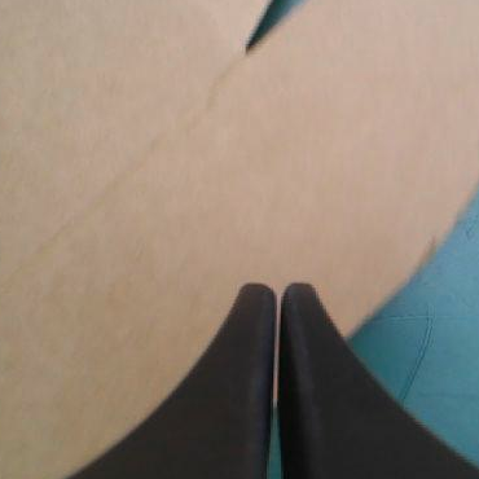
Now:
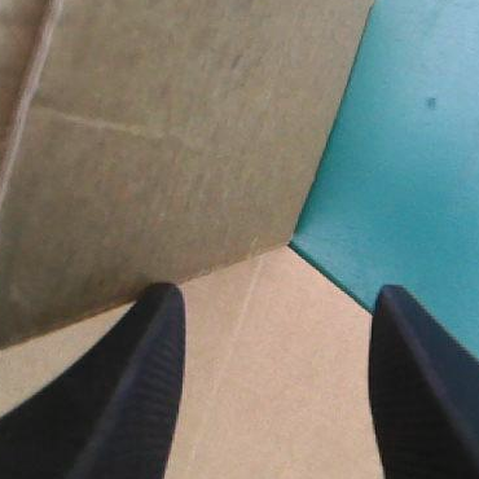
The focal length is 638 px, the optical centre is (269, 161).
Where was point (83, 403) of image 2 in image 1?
on the gripper
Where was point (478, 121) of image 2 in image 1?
out of view
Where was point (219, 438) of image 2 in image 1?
[207, 146]
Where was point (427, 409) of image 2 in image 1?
on the gripper
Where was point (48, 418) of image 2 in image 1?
on the gripper
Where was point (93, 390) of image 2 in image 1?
on the gripper
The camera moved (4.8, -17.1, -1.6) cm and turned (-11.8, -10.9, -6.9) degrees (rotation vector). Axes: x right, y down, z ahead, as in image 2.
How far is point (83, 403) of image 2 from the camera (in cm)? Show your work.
Same point in image 1: it moves with the camera, so can't triangulate
Depth by eye ~ 7.8 cm
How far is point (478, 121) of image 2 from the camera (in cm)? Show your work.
Same point in image 1: out of view, so can't triangulate
Depth by eye ~ 23.4 cm
